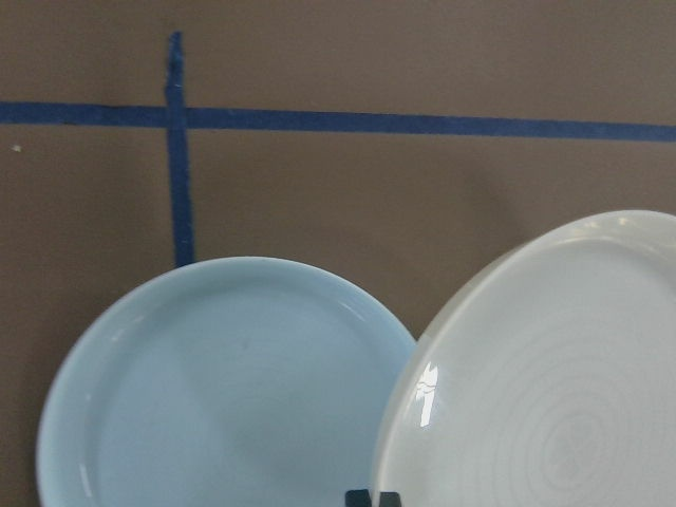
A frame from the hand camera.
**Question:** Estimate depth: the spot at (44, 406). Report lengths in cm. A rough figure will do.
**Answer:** 23 cm.

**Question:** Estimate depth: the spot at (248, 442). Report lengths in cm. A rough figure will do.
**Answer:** 24 cm.

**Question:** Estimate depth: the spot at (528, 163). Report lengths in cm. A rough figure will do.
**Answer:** 28 cm.

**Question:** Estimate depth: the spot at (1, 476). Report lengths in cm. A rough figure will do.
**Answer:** 23 cm.

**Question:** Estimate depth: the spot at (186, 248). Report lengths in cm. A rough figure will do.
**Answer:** 24 cm.

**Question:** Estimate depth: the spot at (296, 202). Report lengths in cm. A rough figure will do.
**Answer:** 25 cm.

